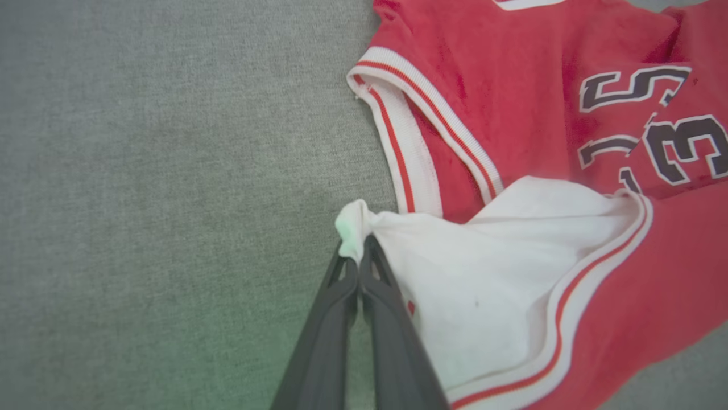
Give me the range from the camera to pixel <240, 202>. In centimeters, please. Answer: Its depth is about 13.1 cm.
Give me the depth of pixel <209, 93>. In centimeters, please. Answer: 14.6 cm or so.
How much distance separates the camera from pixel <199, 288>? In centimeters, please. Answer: The depth is 12.0 cm.
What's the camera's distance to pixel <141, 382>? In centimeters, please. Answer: Depth: 10.9 cm.
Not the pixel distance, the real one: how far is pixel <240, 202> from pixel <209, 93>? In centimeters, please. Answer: They're about 6.3 cm apart.
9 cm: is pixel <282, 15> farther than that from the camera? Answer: Yes.
